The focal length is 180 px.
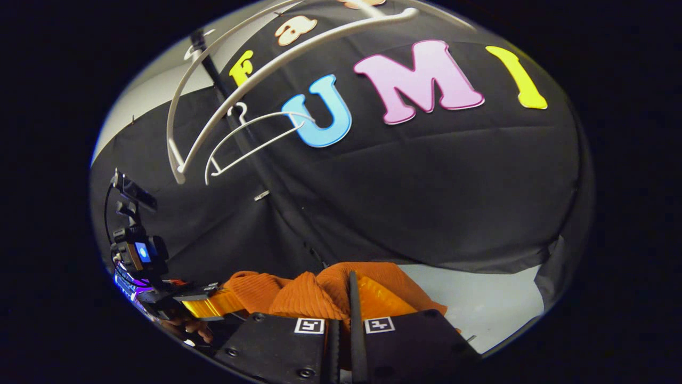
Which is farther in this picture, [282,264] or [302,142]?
[282,264]

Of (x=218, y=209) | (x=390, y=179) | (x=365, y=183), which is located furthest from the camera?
(x=218, y=209)

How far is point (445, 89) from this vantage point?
0.323m

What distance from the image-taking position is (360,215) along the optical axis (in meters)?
0.826

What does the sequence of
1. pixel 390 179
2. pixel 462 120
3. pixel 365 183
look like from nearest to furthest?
pixel 462 120
pixel 390 179
pixel 365 183

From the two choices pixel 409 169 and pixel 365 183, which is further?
pixel 365 183

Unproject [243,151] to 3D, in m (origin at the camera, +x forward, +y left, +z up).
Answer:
(0.866, 0.593, 0.304)

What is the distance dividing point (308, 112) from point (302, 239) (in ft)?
3.066

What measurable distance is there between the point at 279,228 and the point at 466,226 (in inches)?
43.05

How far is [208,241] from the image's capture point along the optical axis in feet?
2.828

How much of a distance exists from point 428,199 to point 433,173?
0.126 meters

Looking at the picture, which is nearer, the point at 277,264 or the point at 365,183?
the point at 365,183

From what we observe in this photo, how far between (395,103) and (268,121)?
61.3cm

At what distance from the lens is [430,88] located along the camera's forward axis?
1.133 ft

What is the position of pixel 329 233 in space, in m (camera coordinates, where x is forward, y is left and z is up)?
(1.097, 0.086, -0.280)

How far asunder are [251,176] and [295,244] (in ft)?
2.033

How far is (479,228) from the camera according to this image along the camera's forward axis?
0.516 m

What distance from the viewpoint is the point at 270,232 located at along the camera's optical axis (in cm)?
107.8

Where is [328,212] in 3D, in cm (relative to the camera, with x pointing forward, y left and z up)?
(95.0, 7.6, -10.3)

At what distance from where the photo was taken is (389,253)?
3.000 feet

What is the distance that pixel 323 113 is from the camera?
0.572 meters

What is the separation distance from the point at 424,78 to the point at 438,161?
30.8 cm

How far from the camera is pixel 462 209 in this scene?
524mm
